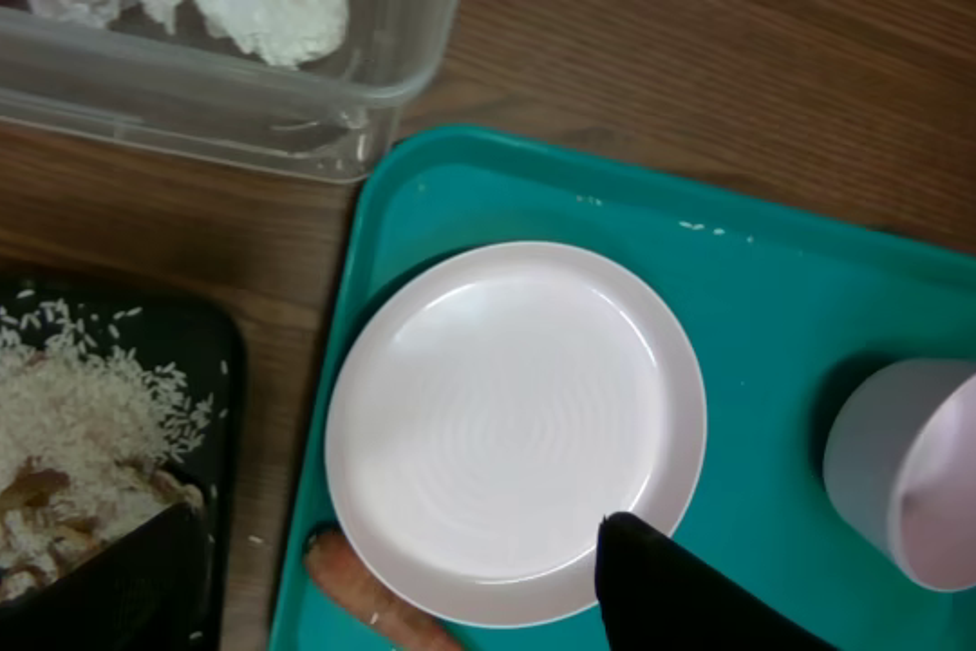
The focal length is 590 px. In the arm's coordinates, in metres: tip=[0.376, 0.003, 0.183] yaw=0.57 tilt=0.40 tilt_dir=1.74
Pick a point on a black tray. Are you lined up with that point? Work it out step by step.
Black tray: at (183, 333)
Spot straight below the gripper: (339, 367)
Offset right in the image: about -0.070 m
Offset up in the image: about 0.014 m
Image right, in the arm's axes = (cos(yaw), sin(yaw)) = (cos(0.57), sin(0.57)) = (0.842, 0.540)
Image up, in the arm's axes = (-sin(yaw), cos(yaw)) = (-0.540, 0.842)
Move = offset right * image right + offset up * image up = -0.070 * (0.842, 0.540) + 0.014 * (-0.540, 0.842) = (-0.067, -0.026) m
Target = tip + move = (0.376, 0.003) + (-0.067, -0.026) = (0.309, -0.023) m
Length of the move = sqrt((-0.067)^2 + (-0.026)^2) = 0.072 m
Lined up (within 0.02 m)? 0.072 >= 0.02, so no
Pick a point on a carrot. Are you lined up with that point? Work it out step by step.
Carrot: at (344, 579)
Spot straight below the gripper: (339, 367)
Offset right in the image: about 0.002 m
Offset up in the image: about -0.097 m
Image right, in the arm's axes = (cos(yaw), sin(yaw)) = (cos(0.57), sin(0.57)) = (0.842, 0.540)
Image up, in the arm's axes = (-sin(yaw), cos(yaw)) = (-0.540, 0.842)
Move = offset right * image right + offset up * image up = 0.002 * (0.842, 0.540) + (-0.097) * (-0.540, 0.842) = (0.054, -0.081) m
Target = tip + move = (0.376, 0.003) + (0.054, -0.081) = (0.430, -0.078) m
Length of the move = sqrt(0.054^2 + (-0.081)^2) = 0.097 m
Lined up (within 0.02 m)? 0.097 >= 0.02, so no
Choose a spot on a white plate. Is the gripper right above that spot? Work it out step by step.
White plate: at (517, 415)
Spot straight below the gripper: (339, 367)
Offset right in the image: about 0.088 m
Offset up in the image: about -0.027 m
Image right, in the arm's axes = (cos(yaw), sin(yaw)) = (cos(0.57), sin(0.57)) = (0.842, 0.540)
Image up, in the arm's axes = (-sin(yaw), cos(yaw)) = (-0.540, 0.842)
Move = offset right * image right + offset up * image up = 0.088 * (0.842, 0.540) + (-0.027) * (-0.540, 0.842) = (0.089, 0.025) m
Target = tip + move = (0.376, 0.003) + (0.089, 0.025) = (0.465, 0.028) m
Length of the move = sqrt(0.089^2 + 0.025^2) = 0.092 m
Lined up (within 0.02 m)? 0.092 >= 0.02, so no
